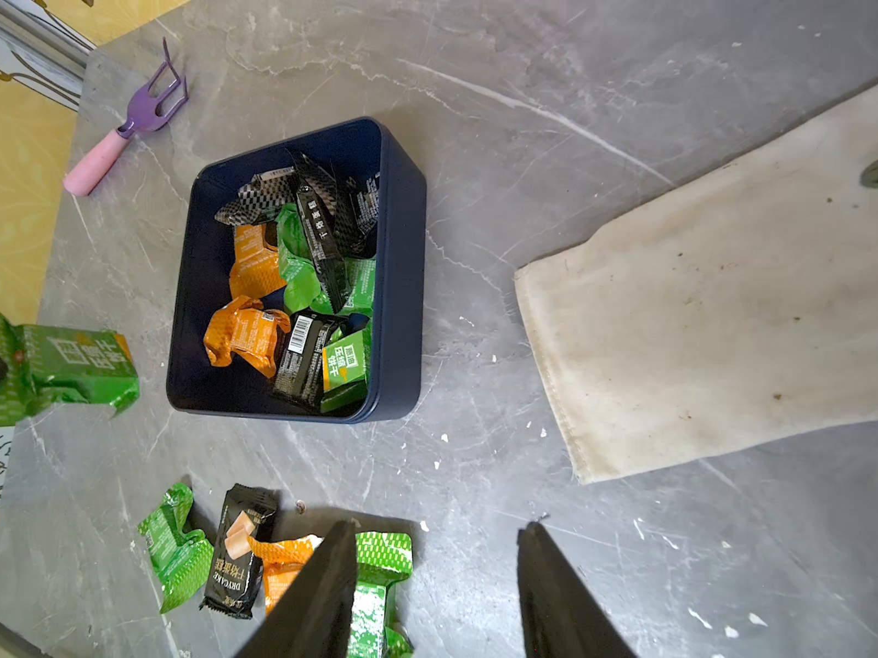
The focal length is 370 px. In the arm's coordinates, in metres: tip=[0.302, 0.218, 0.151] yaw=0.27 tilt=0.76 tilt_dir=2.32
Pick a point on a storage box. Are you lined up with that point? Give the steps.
Storage box: at (399, 273)
Spot straight below the gripper: (527, 465)
Offset right in the picture ≈ -0.074 m
Offset up in the picture ≈ 0.113 m
Picture right, in the arm's axes = (cos(yaw), sin(yaw)) = (cos(0.27), sin(0.27)) = (0.964, 0.267)
Picture up, in the arm's axes = (-sin(yaw), cos(yaw)) = (-0.267, 0.964)
Move = offset right × picture right + offset up × picture up = -0.074 × (0.964, 0.267) + 0.113 × (-0.267, 0.964) = (-0.102, 0.089) m
New position = tip + move = (0.302, 0.218) + (-0.102, 0.089) = (0.200, 0.307) m
Length of the move = √((-0.102)² + 0.089²) = 0.135 m
Lined up (within 0.02 m)? 0.135 ≥ 0.02, so no
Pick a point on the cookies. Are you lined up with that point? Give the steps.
Cookies: at (303, 285)
Spot straight below the gripper: (527, 465)
Offset right in the picture ≈ -0.161 m
Offset up in the picture ≈ 0.118 m
Picture right, in the arm's axes = (cos(yaw), sin(yaw)) = (cos(0.27), sin(0.27)) = (0.964, 0.267)
Picture up, in the arm's axes = (-sin(yaw), cos(yaw)) = (-0.267, 0.964)
Move = offset right × picture right + offset up × picture up = -0.161 × (0.964, 0.267) + 0.118 × (-0.267, 0.964) = (-0.187, 0.071) m
New position = tip + move = (0.302, 0.218) + (-0.187, 0.071) = (0.115, 0.289) m
Length of the move = √((-0.187)² + 0.071²) = 0.200 m
Lined up (within 0.02 m)? 0.200 ≥ 0.02, so no
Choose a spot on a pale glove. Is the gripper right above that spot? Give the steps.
Pale glove: at (719, 296)
Spot straight below the gripper: (527, 465)
Offset right in the picture ≈ 0.104 m
Offset up in the picture ≈ 0.087 m
Picture right, in the arm's axes = (cos(yaw), sin(yaw)) = (cos(0.27), sin(0.27)) = (0.964, 0.267)
Picture up, in the arm's axes = (-sin(yaw), cos(yaw)) = (-0.267, 0.964)
Move = offset right × picture right + offset up × picture up = 0.104 × (0.964, 0.267) + 0.087 × (-0.267, 0.964) = (0.077, 0.112) m
New position = tip + move = (0.302, 0.218) + (0.077, 0.112) = (0.379, 0.330) m
Length of the move = √(0.077² + 0.112²) = 0.136 m
Lined up (within 0.02 m)? 0.136 ≥ 0.02, so no
